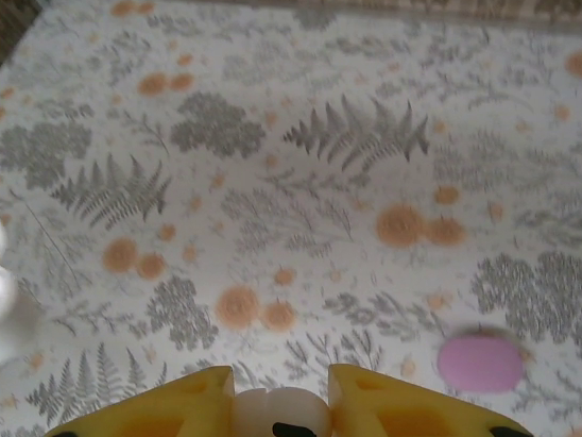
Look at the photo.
how far away is the spot at (303,254) from the camera in this shot
A rough figure will do. Reply in plain English.
Close to 40cm.
What distance separates the spot at (30,434) from the camera? A rough figure will do. Reply in plain English.
It's about 37cm away.
Is the spot at (564,129) at less than 23cm from the camera?
No.
Please give distance of the spot at (227,339) from the spot at (564,129). A rough figure will do. Reply in plain English.
roughly 39cm
